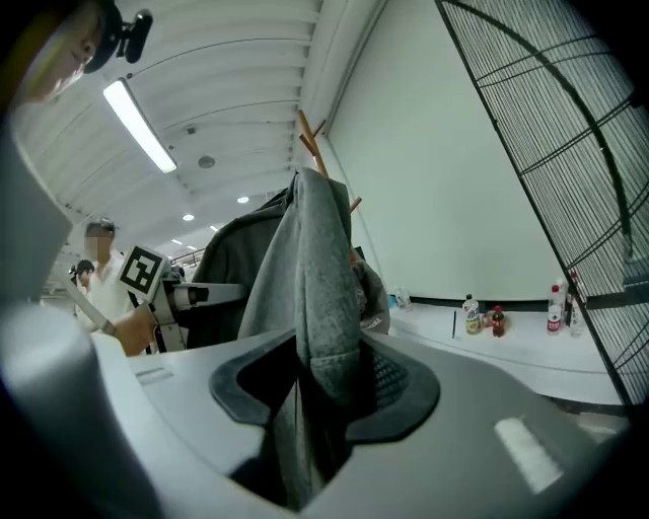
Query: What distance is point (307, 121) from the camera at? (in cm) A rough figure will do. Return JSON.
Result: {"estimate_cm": 148}
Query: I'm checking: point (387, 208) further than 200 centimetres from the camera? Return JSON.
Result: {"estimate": false}
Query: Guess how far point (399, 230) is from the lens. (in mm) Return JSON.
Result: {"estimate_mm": 1170}
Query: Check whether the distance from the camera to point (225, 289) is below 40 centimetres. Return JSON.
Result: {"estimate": true}
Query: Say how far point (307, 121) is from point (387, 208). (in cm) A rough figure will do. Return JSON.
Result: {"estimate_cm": 145}
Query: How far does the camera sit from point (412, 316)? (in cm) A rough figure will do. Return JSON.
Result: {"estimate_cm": 109}
